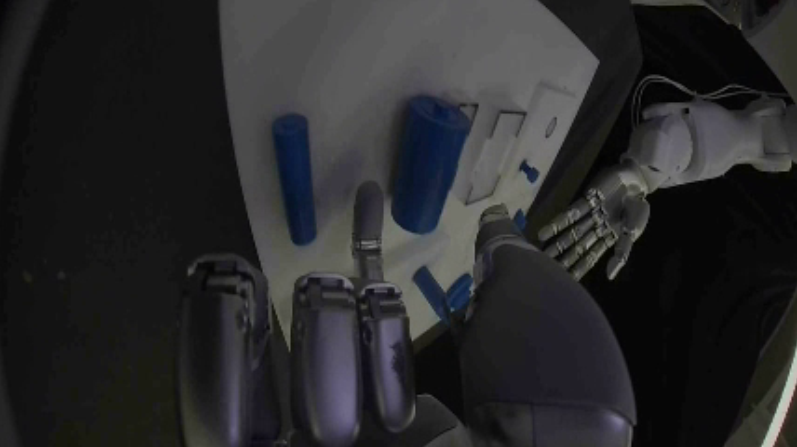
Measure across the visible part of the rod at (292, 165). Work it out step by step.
True size: about 5.1 cm
Opposite edges: (288, 114), (299, 244)
Apparent size = sqrt((299 - 288)^2 + (244 - 114)^2) = 130 px
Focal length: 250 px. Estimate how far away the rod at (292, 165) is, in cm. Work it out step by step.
Distance = focal length * true size / apparent size = 250 * 5.1 / 130 = 9.8 cm
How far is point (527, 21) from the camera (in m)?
0.135
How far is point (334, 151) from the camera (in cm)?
11.8
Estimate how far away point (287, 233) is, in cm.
12.8
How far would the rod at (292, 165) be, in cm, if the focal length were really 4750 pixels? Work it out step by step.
Distance = focal length * true size / apparent size = 4750 * 5.1 / 130 = 186.3 cm
